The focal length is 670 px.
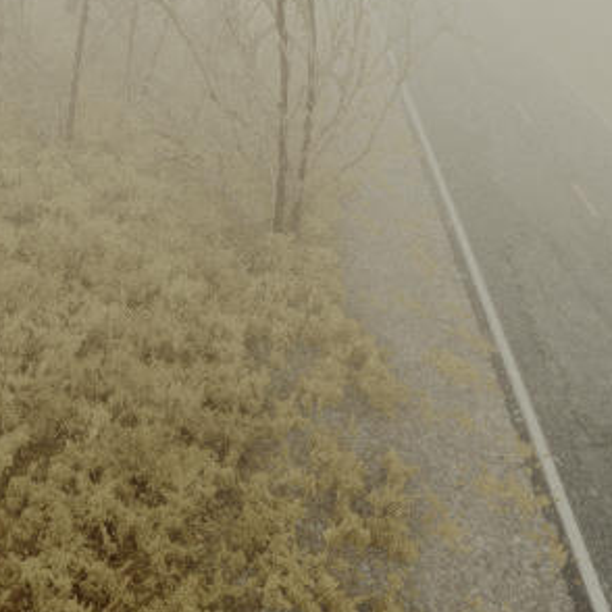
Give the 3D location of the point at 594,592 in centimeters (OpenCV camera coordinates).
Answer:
(305, 304, 720)

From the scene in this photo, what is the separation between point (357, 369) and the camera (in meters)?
9.06

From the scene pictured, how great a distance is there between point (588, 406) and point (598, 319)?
247 cm

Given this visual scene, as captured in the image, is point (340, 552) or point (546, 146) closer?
point (340, 552)

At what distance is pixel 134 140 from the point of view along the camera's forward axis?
1194cm

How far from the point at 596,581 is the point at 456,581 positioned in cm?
161

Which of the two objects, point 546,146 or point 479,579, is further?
point 546,146

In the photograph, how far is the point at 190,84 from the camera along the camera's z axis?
1455cm

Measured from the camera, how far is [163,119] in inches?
493

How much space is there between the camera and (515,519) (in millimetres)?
7833

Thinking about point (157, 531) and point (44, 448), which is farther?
point (44, 448)

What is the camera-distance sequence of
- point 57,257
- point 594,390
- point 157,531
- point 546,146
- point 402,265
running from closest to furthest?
point 157,531
point 57,257
point 594,390
point 402,265
point 546,146

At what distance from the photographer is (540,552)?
735 cm

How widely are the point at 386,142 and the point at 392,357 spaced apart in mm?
7550

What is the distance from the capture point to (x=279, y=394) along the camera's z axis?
27.2 ft

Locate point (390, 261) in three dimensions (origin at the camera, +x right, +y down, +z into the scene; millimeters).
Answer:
(1422, -764, 11518)

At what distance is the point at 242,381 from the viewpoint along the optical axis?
776 centimetres

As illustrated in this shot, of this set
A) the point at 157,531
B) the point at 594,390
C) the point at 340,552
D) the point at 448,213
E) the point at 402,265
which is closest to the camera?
the point at 157,531

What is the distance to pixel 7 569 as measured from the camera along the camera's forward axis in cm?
579

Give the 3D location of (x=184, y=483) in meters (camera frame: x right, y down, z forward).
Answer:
(-1.21, 1.76, 6.49)

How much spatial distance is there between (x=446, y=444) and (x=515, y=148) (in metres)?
10.7

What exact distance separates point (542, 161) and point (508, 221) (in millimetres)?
4055

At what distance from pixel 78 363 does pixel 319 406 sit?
9.49 ft
